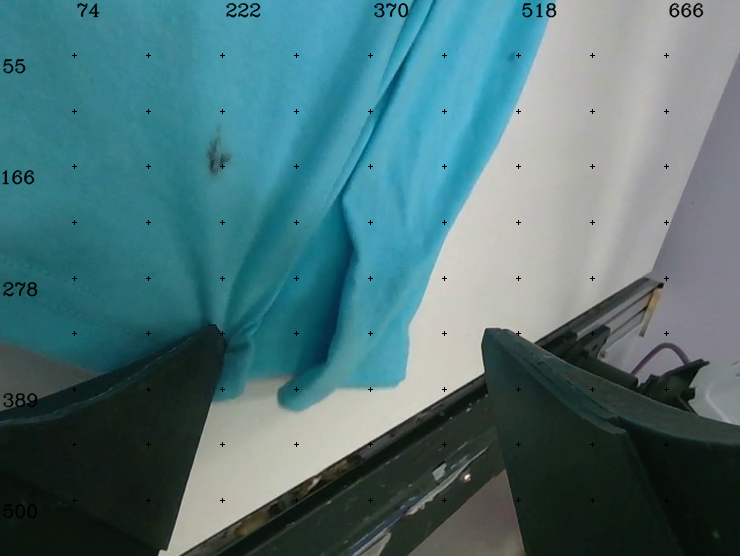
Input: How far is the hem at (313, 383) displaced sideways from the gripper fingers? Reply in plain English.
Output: 18 millimeters to the left to line up with the hem at (313, 383).
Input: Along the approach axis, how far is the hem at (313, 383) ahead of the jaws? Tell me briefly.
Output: The hem at (313, 383): 8 millimeters.
